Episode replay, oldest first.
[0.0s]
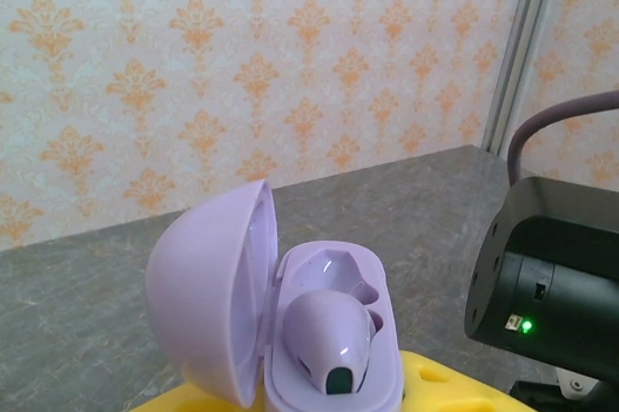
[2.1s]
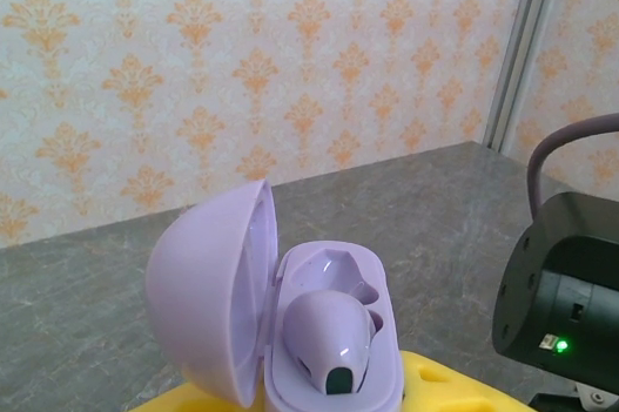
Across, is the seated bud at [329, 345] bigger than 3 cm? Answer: no
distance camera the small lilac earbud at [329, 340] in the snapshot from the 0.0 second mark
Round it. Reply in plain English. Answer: The small lilac earbud at [329, 340] in the snapshot from the 0.0 second mark lies at roughly 6 cm from the camera.
